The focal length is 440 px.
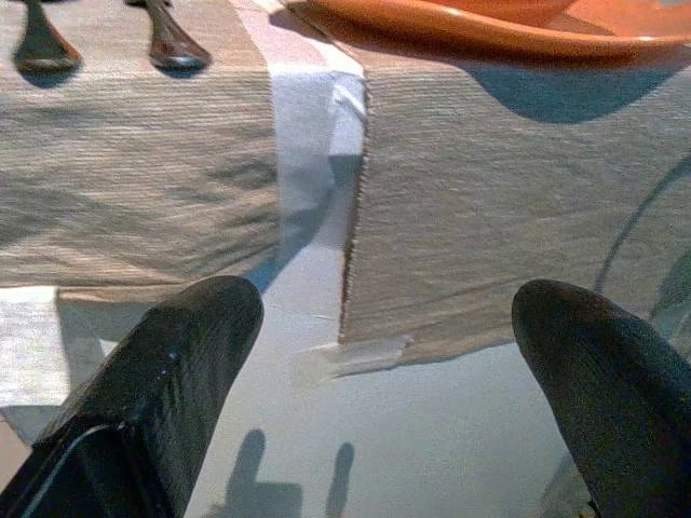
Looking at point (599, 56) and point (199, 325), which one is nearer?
point (199, 325)

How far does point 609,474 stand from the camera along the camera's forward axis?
0.07 m

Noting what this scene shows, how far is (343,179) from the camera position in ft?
0.61

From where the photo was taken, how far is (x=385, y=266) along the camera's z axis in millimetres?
233

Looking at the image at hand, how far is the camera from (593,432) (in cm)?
7.3

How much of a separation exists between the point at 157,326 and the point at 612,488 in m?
0.08

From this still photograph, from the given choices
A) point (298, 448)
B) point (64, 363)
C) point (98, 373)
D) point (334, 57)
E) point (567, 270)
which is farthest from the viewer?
point (298, 448)

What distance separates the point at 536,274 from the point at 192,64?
23.0 centimetres

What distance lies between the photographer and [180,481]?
0.224 feet

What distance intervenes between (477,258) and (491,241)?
0.044 ft

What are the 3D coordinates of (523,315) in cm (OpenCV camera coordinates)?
(4.0, 1.3, 10.0)

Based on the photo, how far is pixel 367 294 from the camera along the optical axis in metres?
0.25

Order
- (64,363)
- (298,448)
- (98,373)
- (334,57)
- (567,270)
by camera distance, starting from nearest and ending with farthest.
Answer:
(98,373) → (334,57) → (64,363) → (567,270) → (298,448)

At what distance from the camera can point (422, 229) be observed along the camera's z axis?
0.22m

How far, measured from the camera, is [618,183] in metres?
0.24

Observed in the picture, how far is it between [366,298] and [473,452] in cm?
31.7

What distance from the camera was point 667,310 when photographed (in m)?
0.37

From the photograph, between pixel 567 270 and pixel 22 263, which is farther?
pixel 567 270

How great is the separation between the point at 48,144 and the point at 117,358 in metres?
0.11

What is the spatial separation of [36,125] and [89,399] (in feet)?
0.39

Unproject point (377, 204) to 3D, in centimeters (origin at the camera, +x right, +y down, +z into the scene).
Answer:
(1.3, -2.5, 19.9)

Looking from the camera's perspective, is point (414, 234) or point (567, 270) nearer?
point (414, 234)

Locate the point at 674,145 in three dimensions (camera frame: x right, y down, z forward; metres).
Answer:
(0.170, -0.060, 0.229)
